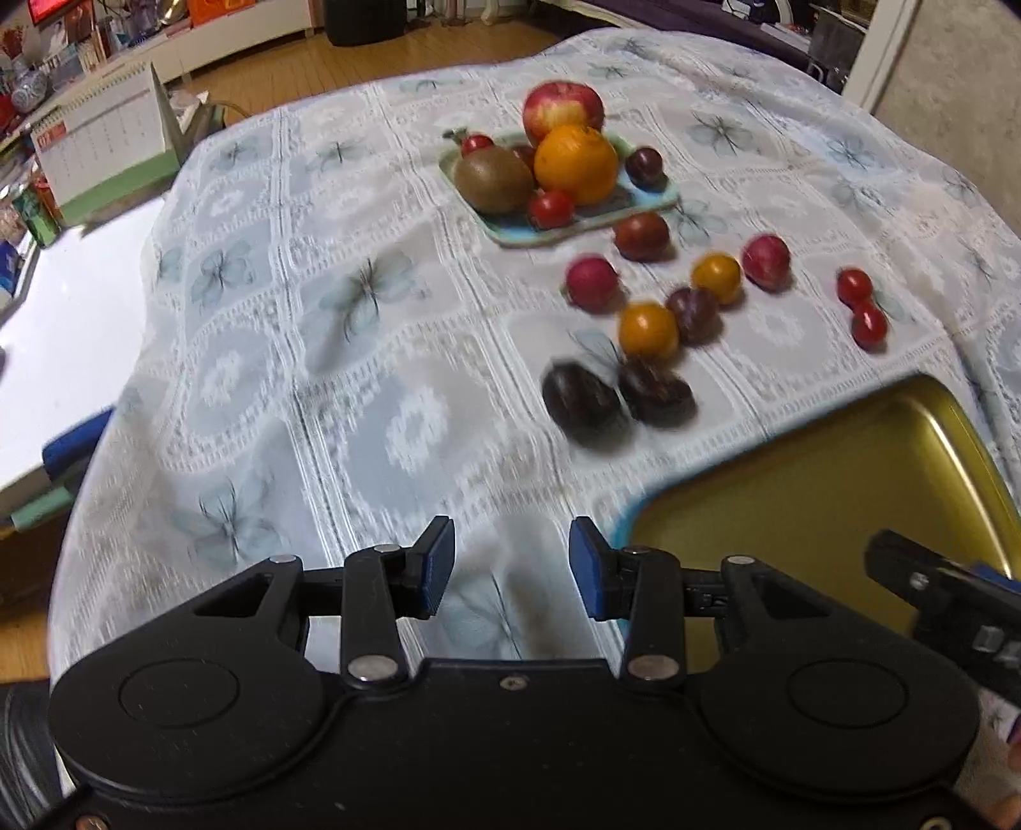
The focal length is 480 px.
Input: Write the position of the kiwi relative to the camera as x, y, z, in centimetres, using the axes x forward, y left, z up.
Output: (32.4, 1.9, 17.8)
